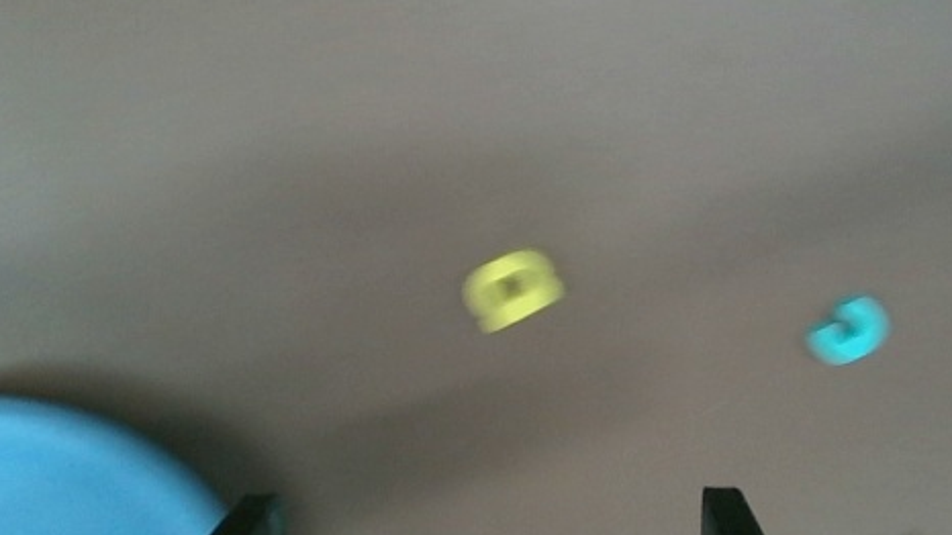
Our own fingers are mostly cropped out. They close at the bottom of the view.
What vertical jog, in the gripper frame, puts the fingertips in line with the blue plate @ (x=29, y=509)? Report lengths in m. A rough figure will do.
down by 0.06 metres
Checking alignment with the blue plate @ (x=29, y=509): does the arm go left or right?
left
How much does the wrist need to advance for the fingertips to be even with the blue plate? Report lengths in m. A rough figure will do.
0.13 metres
